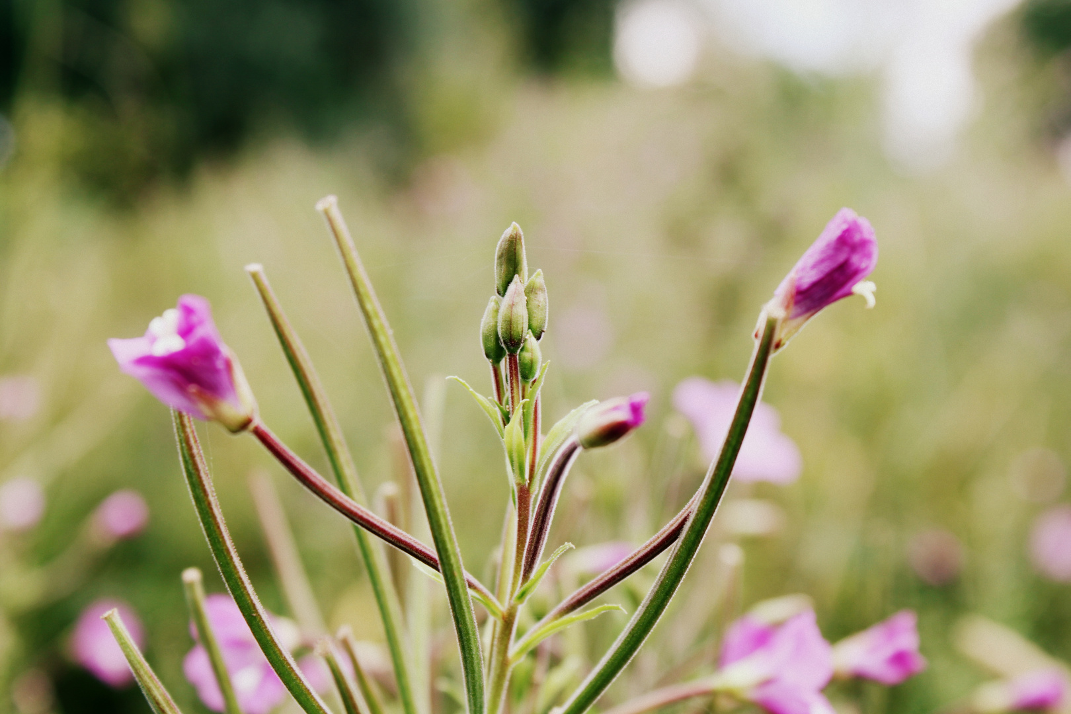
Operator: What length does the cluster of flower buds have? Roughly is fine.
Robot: 2 cm.
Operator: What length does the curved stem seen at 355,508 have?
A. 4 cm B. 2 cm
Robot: A.
